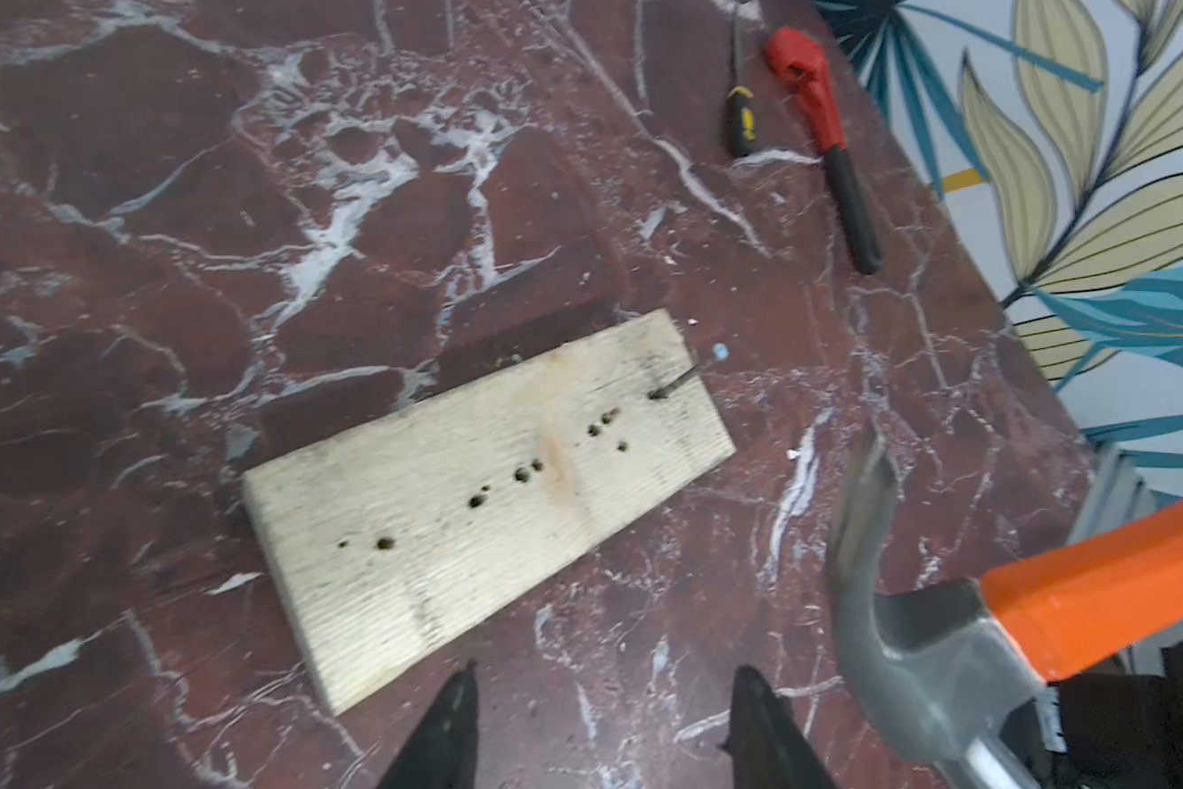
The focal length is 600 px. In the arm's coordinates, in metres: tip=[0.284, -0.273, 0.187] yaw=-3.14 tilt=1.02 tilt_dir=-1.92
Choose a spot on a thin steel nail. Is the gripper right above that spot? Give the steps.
Thin steel nail: at (671, 386)
Going straight down, the gripper lands at: (403, 682)
Gap right in the picture ≈ 0.109 m
Gap up in the picture ≈ 0.119 m
Picture right, in the arm's axes = (cos(yaw), sin(yaw)) = (cos(-3.14), sin(-3.14)) = (-1.000, -0.002)
Picture up, in the arm's axes = (-sin(yaw), cos(yaw)) = (0.002, -1.000)
Move = gap right * picture right + gap up * picture up = 0.109 * (-1.000, -0.002) + 0.119 * (0.002, -1.000) = (-0.109, -0.119) m
New position = tip + move = (0.284, -0.273) + (-0.109, -0.119) = (0.175, -0.392) m
Length of the move = sqrt((-0.109)^2 + (-0.119)^2) = 0.161 m
Lined up (within 0.02 m)? 0.161 >= 0.02, so no
